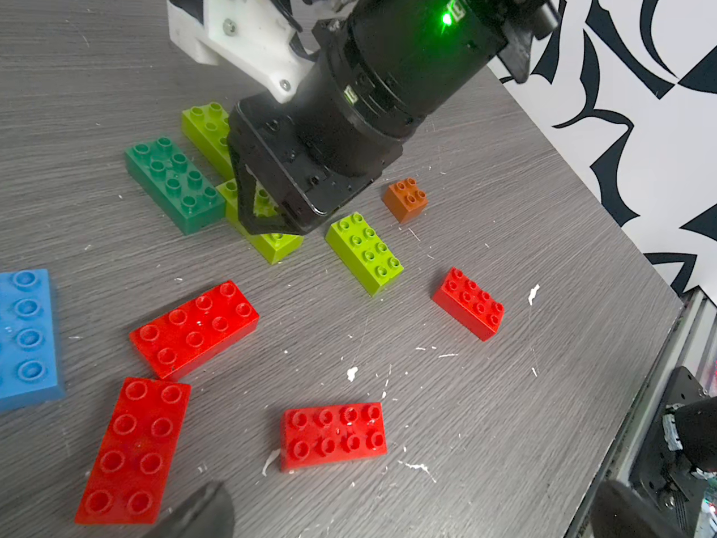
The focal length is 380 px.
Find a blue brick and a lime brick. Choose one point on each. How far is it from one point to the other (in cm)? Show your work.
Blue brick: pixel (8, 323), depth ≈ 18.7 cm
Lime brick: pixel (355, 242), depth ≈ 31.0 cm
Offset in the image plane ≈ 16.4 cm
Depth offset = 31.0 − 18.7 = 12.3 cm
Distance = √(offset in the image plane² + depth offset²) = √(16.4² + 12.3²) = 20.5 cm
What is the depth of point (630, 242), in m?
0.613
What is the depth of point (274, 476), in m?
0.228
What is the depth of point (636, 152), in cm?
62.3
